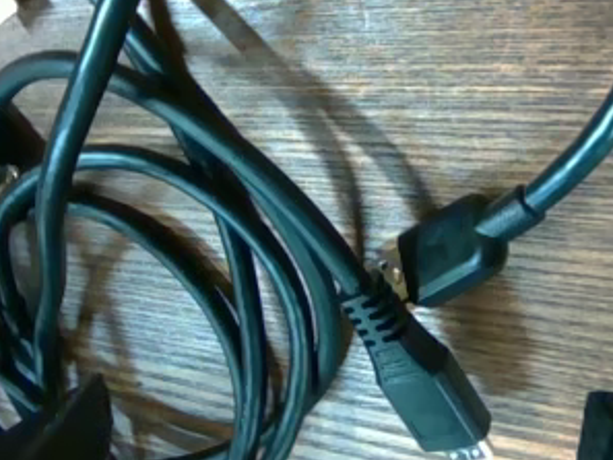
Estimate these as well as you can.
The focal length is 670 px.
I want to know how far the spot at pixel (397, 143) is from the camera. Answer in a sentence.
It's 127 millimeters away.
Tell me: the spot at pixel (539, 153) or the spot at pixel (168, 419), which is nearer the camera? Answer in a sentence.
That would be the spot at pixel (539, 153).
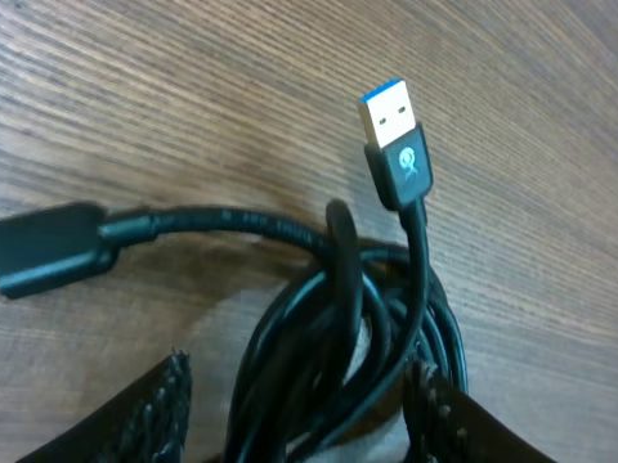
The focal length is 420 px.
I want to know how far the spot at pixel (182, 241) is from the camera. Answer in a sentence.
It's 118 millimeters away.
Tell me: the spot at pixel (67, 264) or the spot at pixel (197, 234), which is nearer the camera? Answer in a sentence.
That would be the spot at pixel (67, 264).
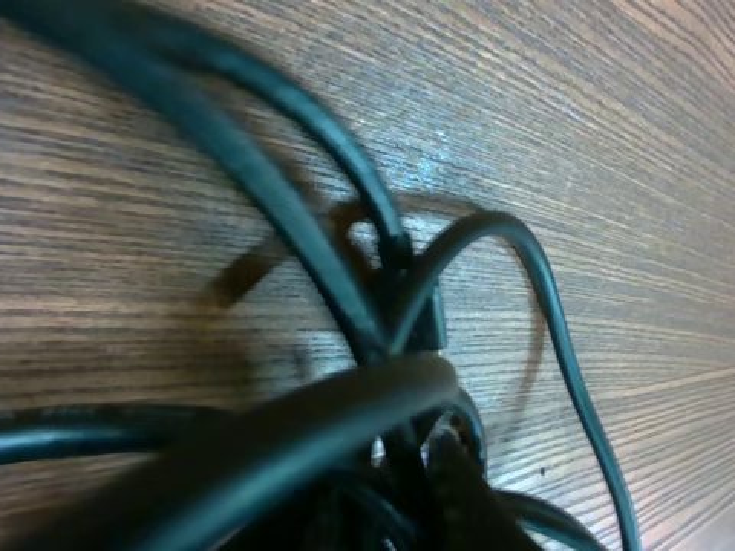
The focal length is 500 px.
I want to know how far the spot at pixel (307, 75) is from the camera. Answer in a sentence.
It's 86 millimeters away.
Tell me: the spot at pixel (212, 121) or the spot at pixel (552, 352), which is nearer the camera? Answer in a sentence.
That would be the spot at pixel (212, 121).
